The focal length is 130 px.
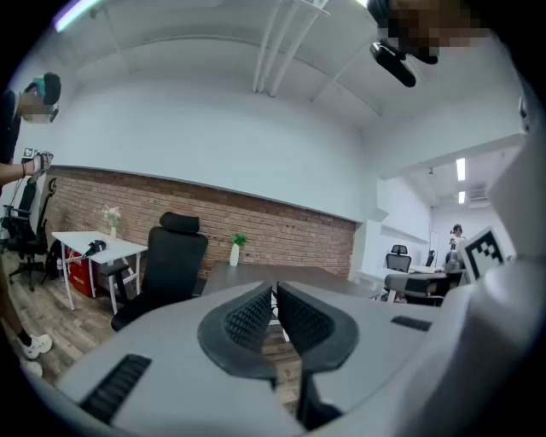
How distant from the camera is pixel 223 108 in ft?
3.748

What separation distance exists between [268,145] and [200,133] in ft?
2.325

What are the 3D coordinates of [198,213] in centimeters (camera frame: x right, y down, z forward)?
(-71.2, -4.2, 114.4)

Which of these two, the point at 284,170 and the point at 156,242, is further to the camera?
the point at 284,170

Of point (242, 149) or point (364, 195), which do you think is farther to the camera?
point (364, 195)

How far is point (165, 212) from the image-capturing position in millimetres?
952

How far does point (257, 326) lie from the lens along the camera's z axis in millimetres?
80

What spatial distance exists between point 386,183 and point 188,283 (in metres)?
2.849

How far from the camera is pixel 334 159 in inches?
61.71

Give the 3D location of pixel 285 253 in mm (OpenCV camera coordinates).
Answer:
(143, 385, 1386)

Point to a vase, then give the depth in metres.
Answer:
(235, 252), 1.106 metres

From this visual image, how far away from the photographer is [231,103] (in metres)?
1.172

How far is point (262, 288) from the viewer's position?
0.312 feet

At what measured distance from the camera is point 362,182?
1726 mm

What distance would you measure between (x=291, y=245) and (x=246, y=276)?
0.674 meters

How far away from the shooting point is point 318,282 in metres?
0.960

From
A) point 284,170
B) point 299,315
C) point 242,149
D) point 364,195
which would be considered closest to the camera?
point 299,315

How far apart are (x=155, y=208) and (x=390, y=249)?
3779 millimetres
